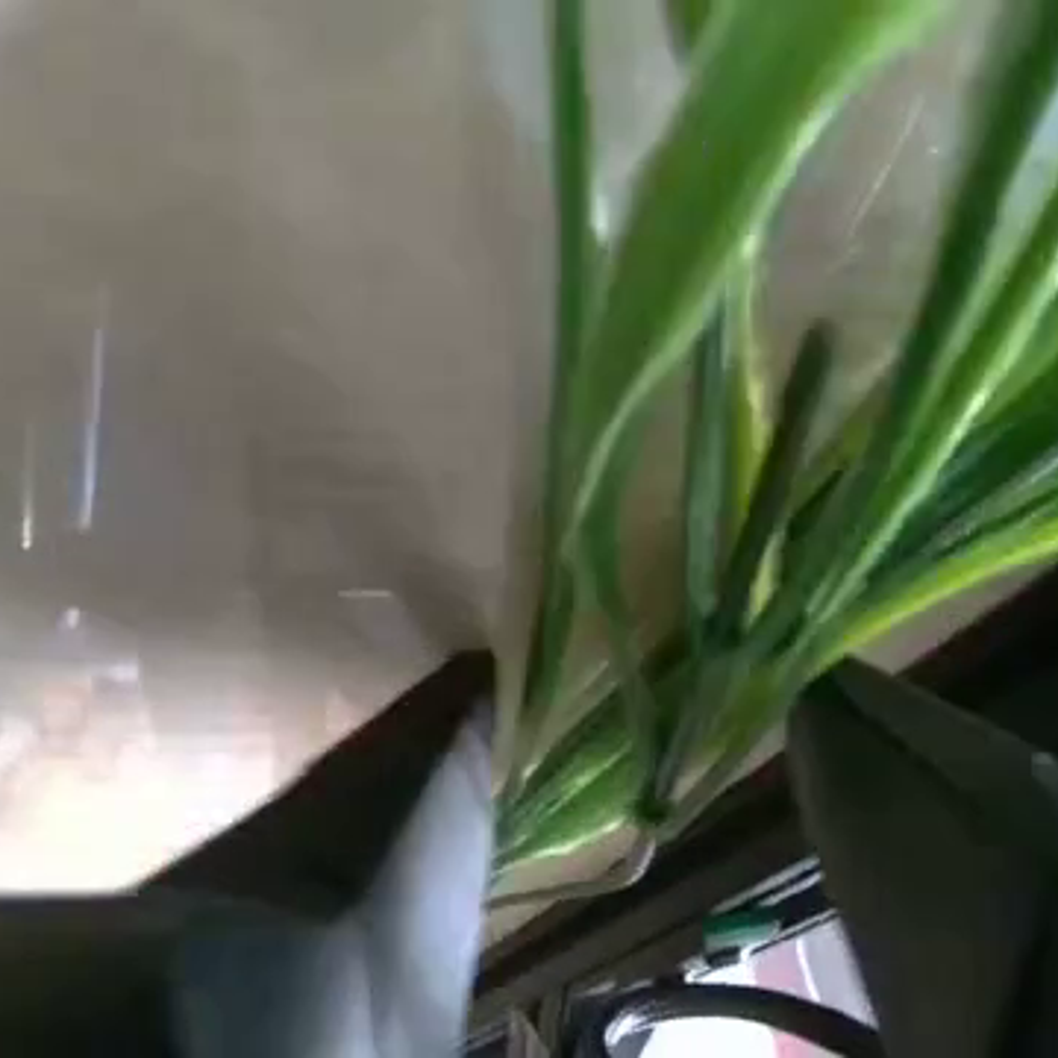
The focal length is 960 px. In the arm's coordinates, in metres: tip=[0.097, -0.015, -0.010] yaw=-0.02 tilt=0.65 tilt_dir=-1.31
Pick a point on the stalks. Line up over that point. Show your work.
Stalks: pixel (633, 780)
Where the gripper would land: (649, 683)
Offset right in the image ≈ -0.004 m
Offset up in the image ≈ -0.006 m
Image right, in the arm's axes = (cos(yaw), sin(yaw)) = (cos(-0.02), sin(-0.02)) = (1.000, -0.020)
Image up, in the arm's axes = (-sin(yaw), cos(yaw)) = (0.020, 1.000)
Move = offset right * image right + offset up * image up = -0.004 * (1.000, -0.020) + (-0.006) * (0.020, 1.000) = (-0.004, -0.006) m
Target = tip + move = (0.097, -0.015) + (-0.004, -0.006) = (0.093, -0.021) m
Length of the move = sqrt((-0.004)^2 + (-0.006)^2) = 0.007 m
Already lined up (within 0.02 m)? 0.007 < 0.02, so yes
